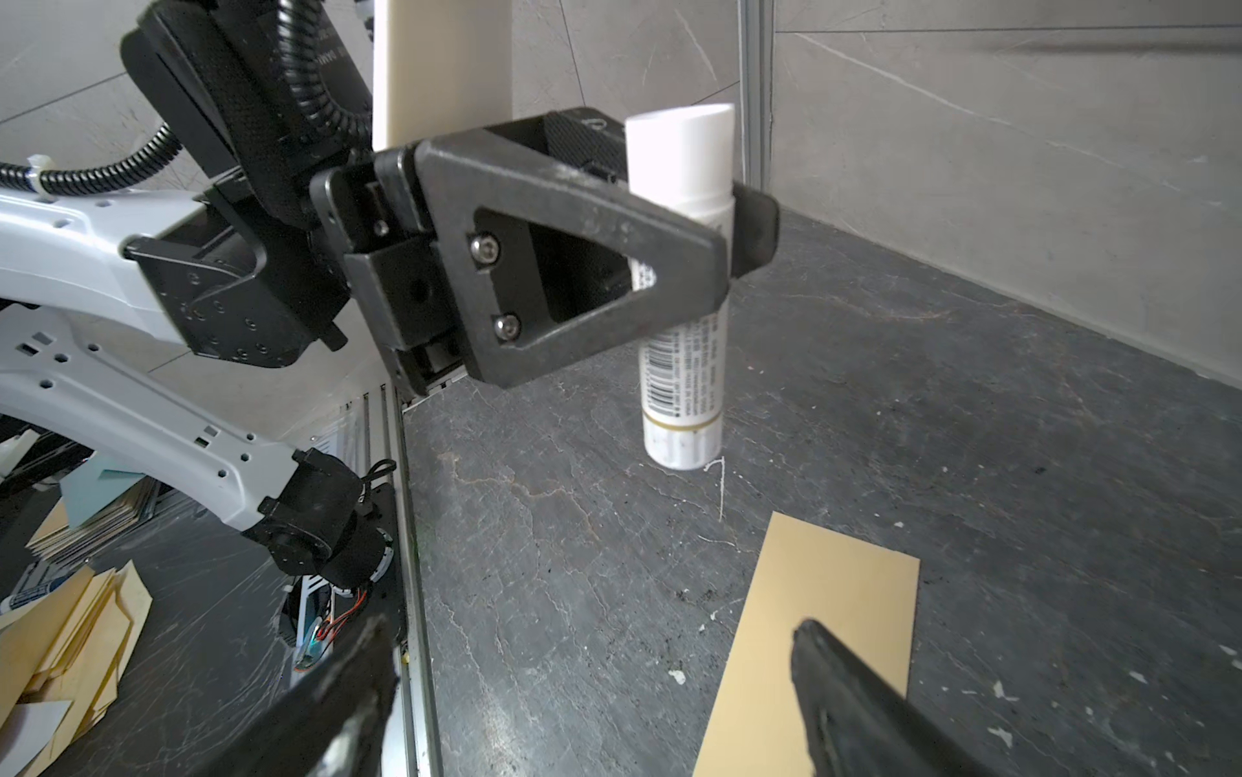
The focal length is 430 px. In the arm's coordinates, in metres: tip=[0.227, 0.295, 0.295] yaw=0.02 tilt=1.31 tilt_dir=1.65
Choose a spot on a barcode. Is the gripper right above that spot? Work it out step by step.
Barcode: pixel (662, 346)
Spot straight below the gripper: below the image
Gap right in the image ≈ 0.026 m
Gap up in the image ≈ 0.056 m
Image right, in the arm's axes = (cos(yaw), sin(yaw)) = (cos(0.02), sin(0.02)) = (1.000, 0.020)
Image up, in the arm's axes = (-sin(yaw), cos(yaw)) = (-0.020, 1.000)
Move = gap right * image right + gap up * image up = 0.026 * (1.000, 0.020) + 0.056 * (-0.020, 1.000) = (0.025, 0.057) m
New position = tip + move = (0.227, 0.295) + (0.025, 0.057) = (0.252, 0.352) m
Distance to move = sqrt(0.025^2 + 0.057^2) = 0.062 m
Lined up (within 0.02 m)? 0.062 >= 0.02, so no
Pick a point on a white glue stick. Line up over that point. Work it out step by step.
White glue stick: pixel (679, 144)
Spot straight below the gripper: below the image
Gap right in the image ≈ 0.036 m
Gap up in the image ≈ 0.062 m
Image right, in the arm's axes = (cos(yaw), sin(yaw)) = (cos(0.02), sin(0.02)) = (1.000, 0.020)
Image up, in the arm's axes = (-sin(yaw), cos(yaw)) = (-0.020, 1.000)
Move = gap right * image right + gap up * image up = 0.036 * (1.000, 0.020) + 0.062 * (-0.020, 1.000) = (0.035, 0.063) m
New position = tip + move = (0.227, 0.295) + (0.035, 0.063) = (0.262, 0.358) m
Distance to move = sqrt(0.035^2 + 0.063^2) = 0.072 m
Lined up before the move (within 0.02 m)? 0.072 >= 0.02, so no
